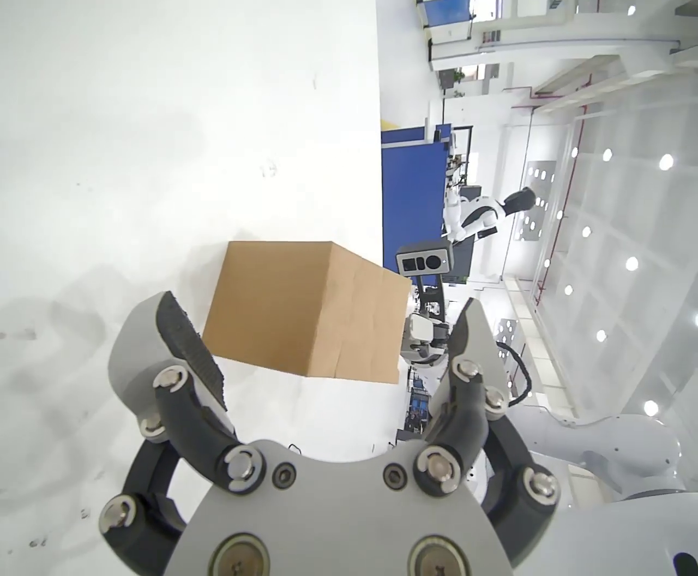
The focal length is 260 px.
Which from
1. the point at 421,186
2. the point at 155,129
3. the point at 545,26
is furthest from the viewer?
the point at 545,26

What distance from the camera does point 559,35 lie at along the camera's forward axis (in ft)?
13.118

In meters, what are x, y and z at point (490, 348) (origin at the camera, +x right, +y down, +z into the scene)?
(0.056, 0.020, 0.097)

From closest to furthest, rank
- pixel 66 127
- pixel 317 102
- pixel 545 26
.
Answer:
pixel 66 127
pixel 317 102
pixel 545 26

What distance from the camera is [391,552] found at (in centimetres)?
4.6

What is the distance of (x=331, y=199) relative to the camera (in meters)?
0.340

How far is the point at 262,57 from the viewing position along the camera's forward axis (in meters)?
0.193

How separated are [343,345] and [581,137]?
8.504 metres

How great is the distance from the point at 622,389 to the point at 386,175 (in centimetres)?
696.4

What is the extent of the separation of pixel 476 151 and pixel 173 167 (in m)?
7.405

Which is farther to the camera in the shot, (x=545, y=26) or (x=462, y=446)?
(x=545, y=26)

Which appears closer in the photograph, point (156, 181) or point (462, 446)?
point (462, 446)

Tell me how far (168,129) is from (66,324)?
0.108 metres

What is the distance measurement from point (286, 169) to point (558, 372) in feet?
27.635

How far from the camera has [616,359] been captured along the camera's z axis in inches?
192.60

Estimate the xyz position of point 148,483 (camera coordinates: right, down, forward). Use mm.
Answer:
(-52, 51, 66)

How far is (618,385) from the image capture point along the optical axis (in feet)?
15.834

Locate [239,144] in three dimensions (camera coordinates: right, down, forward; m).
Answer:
(-0.072, -0.108, 0.183)

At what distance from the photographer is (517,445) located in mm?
73

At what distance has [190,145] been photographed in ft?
0.481

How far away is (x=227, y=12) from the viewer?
156mm

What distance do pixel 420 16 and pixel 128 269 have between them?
6314 mm
